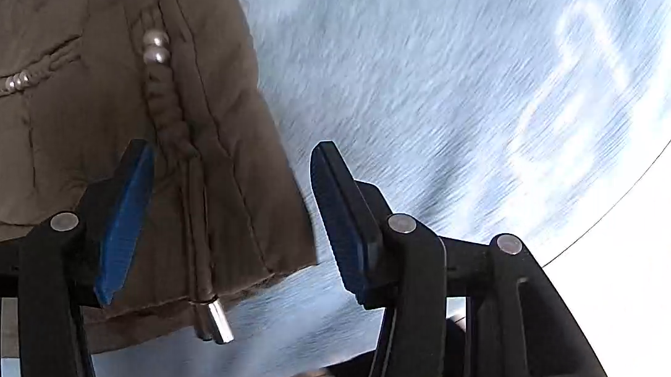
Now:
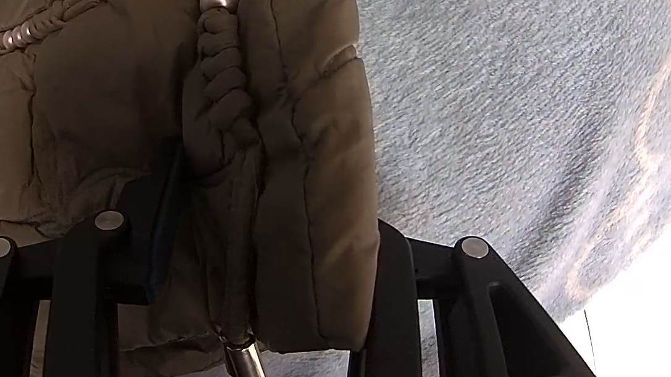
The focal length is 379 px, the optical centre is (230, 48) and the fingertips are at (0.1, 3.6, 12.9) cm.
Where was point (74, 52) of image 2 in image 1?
[61, 94]
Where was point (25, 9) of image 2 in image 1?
[22, 60]
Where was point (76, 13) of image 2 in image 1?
[60, 65]
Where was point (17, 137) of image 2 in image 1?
[21, 160]
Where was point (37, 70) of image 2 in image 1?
[34, 108]
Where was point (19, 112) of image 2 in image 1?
[22, 141]
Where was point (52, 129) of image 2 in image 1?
[48, 153]
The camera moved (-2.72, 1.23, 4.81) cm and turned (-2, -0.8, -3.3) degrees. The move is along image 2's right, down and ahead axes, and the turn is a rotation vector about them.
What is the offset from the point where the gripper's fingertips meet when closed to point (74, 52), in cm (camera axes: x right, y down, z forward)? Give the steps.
Same point in image 1: (61, 94)
Lens distortion: too large to triangulate
Depth ≈ 14.2 cm
Right of the camera ≈ -6.2 cm
Down from the camera ≈ 0.2 cm
Offset = (right, down, depth) - fingertips = (-6.2, 0.2, 14.2) - (0.1, 3.6, 12.9) = (-6.3, -3.4, 1.3) cm
If I closed now, would that point be between the fingertips? no
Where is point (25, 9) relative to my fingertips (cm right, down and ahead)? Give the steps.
Same point in image 1: (22, 60)
Lens distortion: too large to triangulate
Depth ≈ 17.3 cm
Right of the camera ≈ -10.5 cm
Down from the camera ≈ -2.0 cm
Offset = (right, down, depth) - fingertips = (-10.5, -2.0, 17.3) - (0.1, 3.6, 12.9) = (-10.6, -5.6, 4.4) cm
If I closed now, would that point be between the fingertips? no
